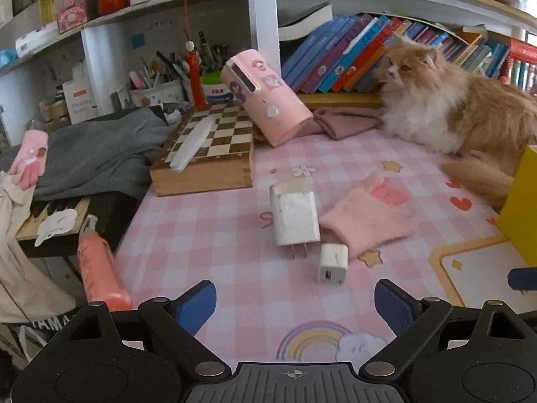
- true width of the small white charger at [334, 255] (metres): 0.025
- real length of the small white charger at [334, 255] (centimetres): 3.8
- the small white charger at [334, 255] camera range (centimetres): 26.4
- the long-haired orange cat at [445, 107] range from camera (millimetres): 451
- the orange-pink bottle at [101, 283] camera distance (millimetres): 221
